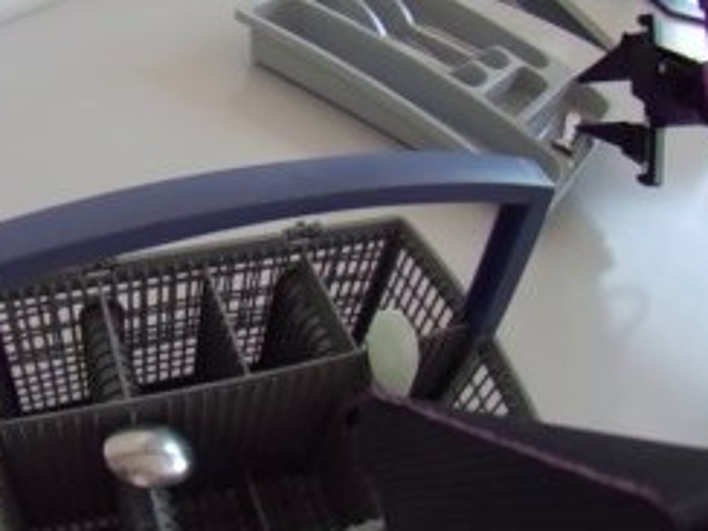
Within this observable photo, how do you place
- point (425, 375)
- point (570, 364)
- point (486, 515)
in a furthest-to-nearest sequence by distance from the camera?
point (570, 364) → point (425, 375) → point (486, 515)

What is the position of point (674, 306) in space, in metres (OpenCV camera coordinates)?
(0.293, 0.037, 0.542)

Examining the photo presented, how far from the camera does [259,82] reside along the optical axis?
24.95 inches

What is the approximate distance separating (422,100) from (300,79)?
0.404 ft

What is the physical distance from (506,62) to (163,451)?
60.2cm

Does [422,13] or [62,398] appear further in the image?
[422,13]

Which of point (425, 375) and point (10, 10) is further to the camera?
point (10, 10)

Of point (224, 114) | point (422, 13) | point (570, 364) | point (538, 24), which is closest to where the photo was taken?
point (570, 364)

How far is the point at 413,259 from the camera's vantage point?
0.34 meters

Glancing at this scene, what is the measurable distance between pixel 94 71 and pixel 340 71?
0.800 feet

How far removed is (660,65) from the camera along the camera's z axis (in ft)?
1.68

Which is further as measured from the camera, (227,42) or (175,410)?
(227,42)

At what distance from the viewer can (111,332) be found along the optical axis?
0.876 feet

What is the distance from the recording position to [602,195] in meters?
0.63

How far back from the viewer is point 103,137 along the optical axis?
521 millimetres

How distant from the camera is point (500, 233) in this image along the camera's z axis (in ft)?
0.85

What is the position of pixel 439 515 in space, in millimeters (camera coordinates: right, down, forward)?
(13, 34, 86)

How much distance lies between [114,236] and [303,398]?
0.470 ft

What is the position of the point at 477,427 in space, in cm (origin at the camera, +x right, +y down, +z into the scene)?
(1.6, 2.0, 8.0)

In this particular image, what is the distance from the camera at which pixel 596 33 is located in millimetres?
1023

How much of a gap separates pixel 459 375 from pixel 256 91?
40.3cm

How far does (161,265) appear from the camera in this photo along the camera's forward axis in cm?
28.7

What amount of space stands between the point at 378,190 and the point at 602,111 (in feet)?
2.03
